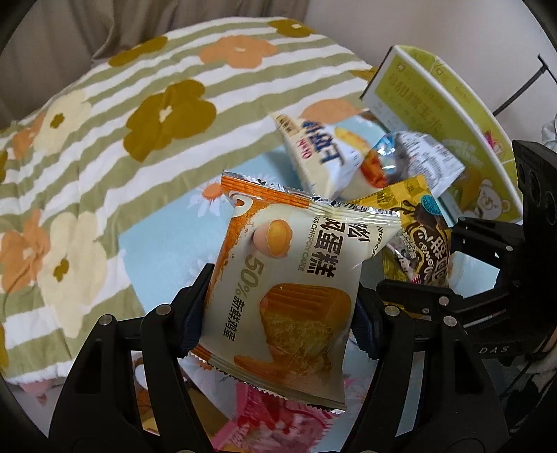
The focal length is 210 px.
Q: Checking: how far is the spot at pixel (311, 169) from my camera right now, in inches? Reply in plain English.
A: Along the camera's viewing axis, the spot at pixel (311, 169) is 6.6 inches out.
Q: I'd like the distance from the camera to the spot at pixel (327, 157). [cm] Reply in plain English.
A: Seen from the camera, the spot at pixel (327, 157) lies at a depth of 16.8 centimeters.
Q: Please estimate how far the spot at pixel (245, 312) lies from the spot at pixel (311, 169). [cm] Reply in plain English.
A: Straight-line distance, the spot at pixel (245, 312) to the spot at pixel (311, 169): 12.2 centimeters.
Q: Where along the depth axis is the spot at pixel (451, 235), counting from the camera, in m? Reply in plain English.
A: The distance between the lens and the spot at pixel (451, 235) is 0.138 meters.
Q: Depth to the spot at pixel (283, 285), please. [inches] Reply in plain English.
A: In this image, the depth of the spot at pixel (283, 285) is roughly 3.2 inches.
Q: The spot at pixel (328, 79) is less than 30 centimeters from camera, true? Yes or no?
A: No
